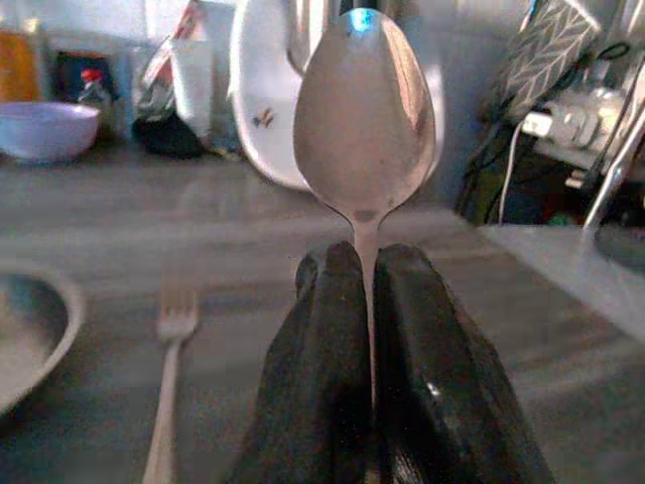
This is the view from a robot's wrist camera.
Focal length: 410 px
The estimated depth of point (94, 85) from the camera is 59.2 centimeters.
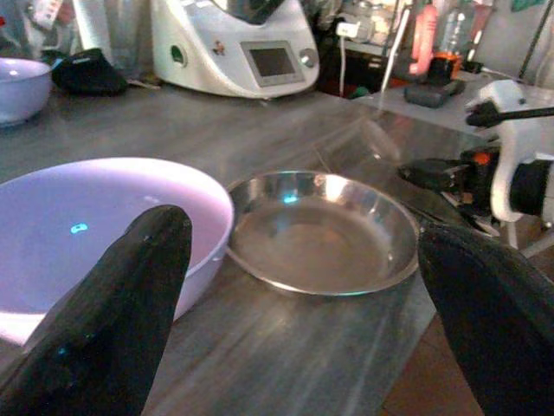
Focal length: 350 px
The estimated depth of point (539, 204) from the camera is 26.4 centimeters.
